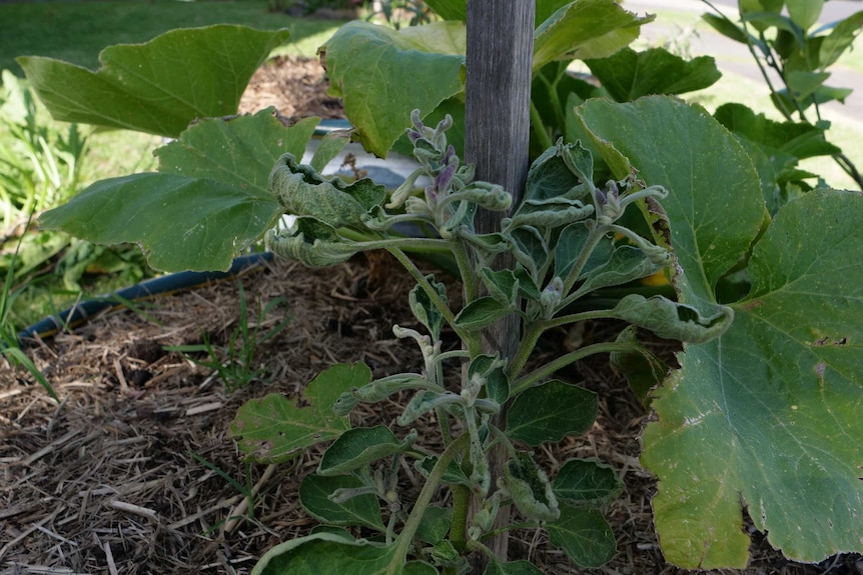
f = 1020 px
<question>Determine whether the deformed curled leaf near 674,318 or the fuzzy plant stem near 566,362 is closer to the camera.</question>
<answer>The deformed curled leaf</answer>
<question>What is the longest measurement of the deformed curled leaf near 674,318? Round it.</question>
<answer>Approximately 0.08 m</answer>
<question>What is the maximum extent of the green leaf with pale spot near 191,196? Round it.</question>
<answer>Approximately 0.27 m</answer>
